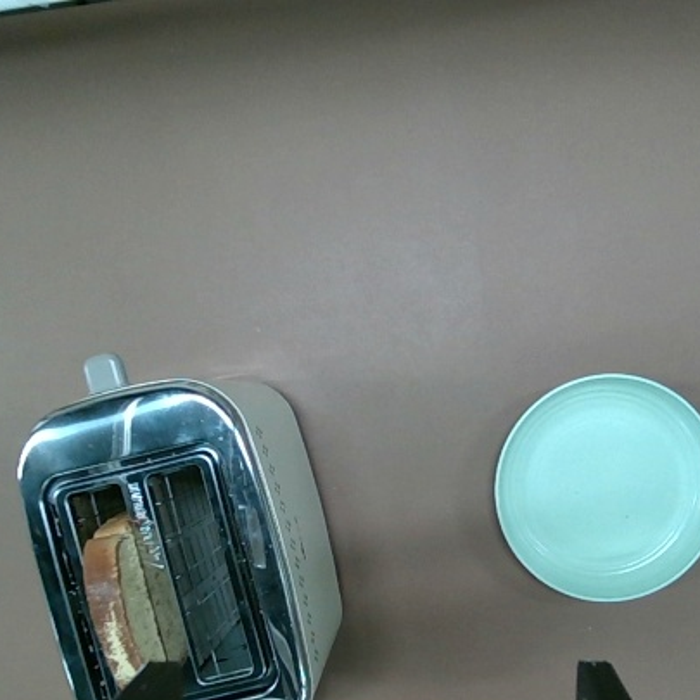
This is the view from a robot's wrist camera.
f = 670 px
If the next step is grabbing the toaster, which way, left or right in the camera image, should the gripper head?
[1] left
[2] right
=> 1
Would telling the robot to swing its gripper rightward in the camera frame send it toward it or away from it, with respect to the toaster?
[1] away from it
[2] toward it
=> 1
